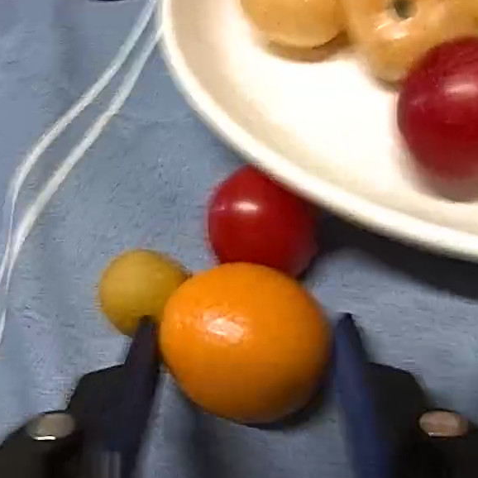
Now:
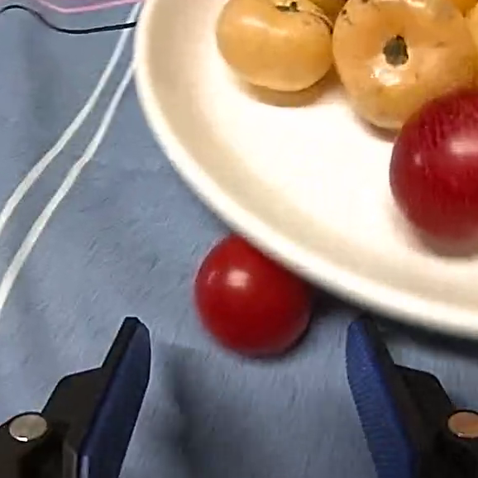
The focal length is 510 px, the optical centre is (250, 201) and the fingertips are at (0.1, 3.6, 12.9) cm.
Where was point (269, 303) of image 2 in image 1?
[279, 228]
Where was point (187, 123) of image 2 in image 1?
[207, 71]
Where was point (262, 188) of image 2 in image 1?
[276, 128]
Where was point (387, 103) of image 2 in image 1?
[394, 54]
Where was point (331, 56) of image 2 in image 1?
[343, 13]
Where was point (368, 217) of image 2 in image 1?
[376, 158]
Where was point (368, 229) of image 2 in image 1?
[376, 166]
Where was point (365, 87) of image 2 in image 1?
[373, 39]
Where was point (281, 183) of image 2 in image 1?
[294, 125]
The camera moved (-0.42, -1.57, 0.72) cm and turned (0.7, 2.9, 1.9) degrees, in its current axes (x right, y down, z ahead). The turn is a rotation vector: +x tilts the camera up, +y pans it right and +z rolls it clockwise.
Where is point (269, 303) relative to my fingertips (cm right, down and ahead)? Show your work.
Match in image 1: (279, 228)
Lens distortion: small
Without the rotation = (279, 228) rotated by (-0.7, -2.9, -1.9) degrees = (254, 234)
Parallax in y = 234 − 303 = -69 px
Pixels from centre = 234 − 201 = 33 px
Depth = (focal length × move down − pixels from centre × move ahead) / parallax = (510 × (-1.57) − 33 × 0.72) / (-69) = (-800.7 − 23.76) / (-69) = -824.46 / (-69) = 11.9 cm
Right of the camera = (x − centre x) × depth / focal length = (269 − 250) × 11.9 / 510 = 0.4 cm
Down from the camera = (y − centre y) × depth / focal length = (303 − 201) × 11.9 / 510 = 2.4 cm
From the fingertips = (right, down, depth) − fingertips = (0.4, 2.4, 11.9) − (0.1, 3.6, 12.9) = (0.3, -1.2, -1.0) cm
Would closing now pinch that exact spot? maybe
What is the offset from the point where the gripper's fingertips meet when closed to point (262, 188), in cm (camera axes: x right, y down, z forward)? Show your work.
Match in image 1: (276, 128)
Lens distortion: small
Without the rotation = (276, 128) rotated by (-0.7, -2.9, -1.9) degrees = (248, 134)
Parallax in y = 134 − 188 = -54 px
Pixels from centre = 134 − 201 = -67 px
Depth = (focal length × move down − pixels from centre × move ahead) / parallax = (510 × (-1.57) − (-67) × 0.72) / (-54) = (-800.7 − (-48.24)) / (-54) = -752.46 / (-54) = 13.9 cm
Right of the camera = (x − centre x) × depth / focal length = (262 − 250) × 13.9 / 510 = 0.3 cm
Down from the camera = (y − centre y) × depth / focal length = (188 − 201) × 13.9 / 510 = -0.4 cm
From the fingertips = (right, down, depth) − fingertips = (0.3, -0.4, 13.9) − (0.1, 3.6, 12.9) = (0.2, -4.0, 1.0) cm
Would closing now pinch that exact spot? no
